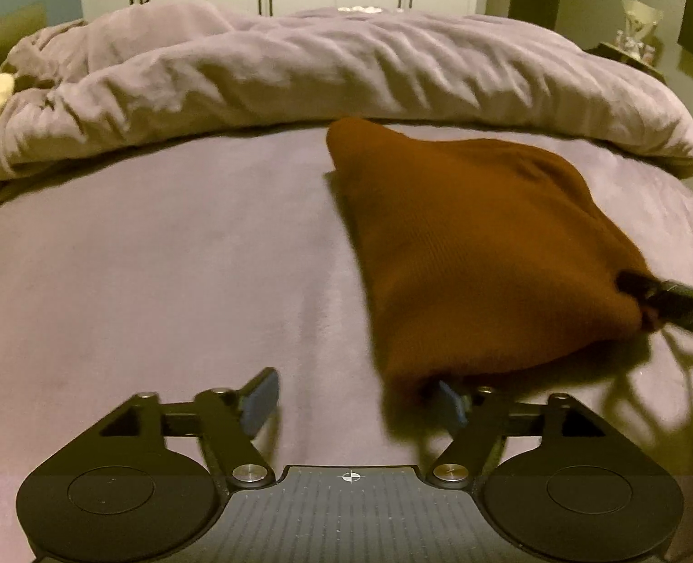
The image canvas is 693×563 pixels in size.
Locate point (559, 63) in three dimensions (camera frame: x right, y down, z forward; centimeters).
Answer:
(31.6, -32.9, 35.2)

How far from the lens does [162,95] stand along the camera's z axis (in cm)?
35.4

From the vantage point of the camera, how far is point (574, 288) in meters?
0.140

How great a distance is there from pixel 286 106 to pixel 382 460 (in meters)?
0.407

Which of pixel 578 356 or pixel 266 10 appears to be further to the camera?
pixel 266 10

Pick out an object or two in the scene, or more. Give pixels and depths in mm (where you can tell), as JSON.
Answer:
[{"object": "small ornament", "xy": [638, 27]}, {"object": "bed", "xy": [166, 273], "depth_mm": 239}, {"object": "rumpled duvet", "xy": [349, 77], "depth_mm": 366}]

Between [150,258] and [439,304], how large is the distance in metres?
0.234

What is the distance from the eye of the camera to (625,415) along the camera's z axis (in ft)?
0.481

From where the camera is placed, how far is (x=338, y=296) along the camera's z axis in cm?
22.1

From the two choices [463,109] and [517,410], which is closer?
[517,410]

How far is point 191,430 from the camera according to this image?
0.274ft

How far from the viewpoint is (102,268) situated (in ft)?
0.804

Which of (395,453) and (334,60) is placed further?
(334,60)

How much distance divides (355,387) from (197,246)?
17.6 centimetres

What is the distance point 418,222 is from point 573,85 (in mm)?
425

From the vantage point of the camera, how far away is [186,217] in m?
0.288

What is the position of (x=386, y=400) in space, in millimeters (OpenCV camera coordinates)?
(21, 62, 170)

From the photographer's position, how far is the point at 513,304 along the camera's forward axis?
0.142 meters
